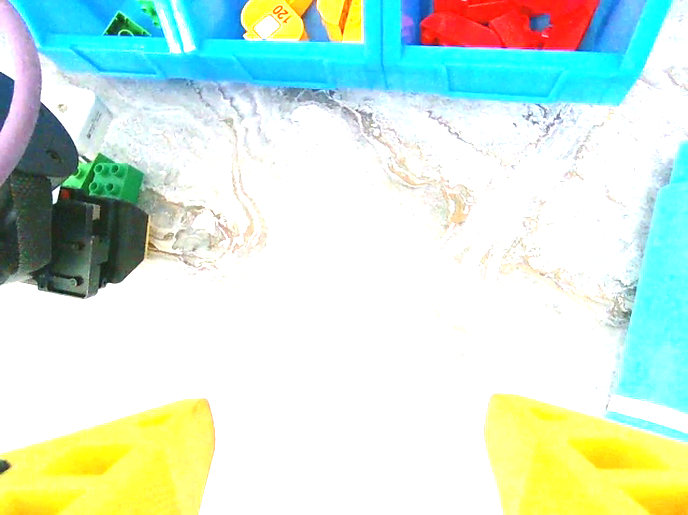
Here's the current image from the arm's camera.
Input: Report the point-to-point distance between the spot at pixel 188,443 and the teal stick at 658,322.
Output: 251 millimetres
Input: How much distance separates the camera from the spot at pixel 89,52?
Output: 344 millimetres
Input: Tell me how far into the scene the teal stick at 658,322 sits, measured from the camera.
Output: 229 millimetres
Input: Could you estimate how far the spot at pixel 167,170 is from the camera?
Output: 362 millimetres
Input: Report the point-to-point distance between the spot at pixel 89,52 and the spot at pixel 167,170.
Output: 111 millimetres
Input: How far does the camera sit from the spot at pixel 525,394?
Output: 262 millimetres
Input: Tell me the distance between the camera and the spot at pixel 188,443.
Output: 81 millimetres
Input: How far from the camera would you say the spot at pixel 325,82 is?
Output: 314 millimetres
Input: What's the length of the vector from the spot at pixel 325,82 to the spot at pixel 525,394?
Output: 258 millimetres
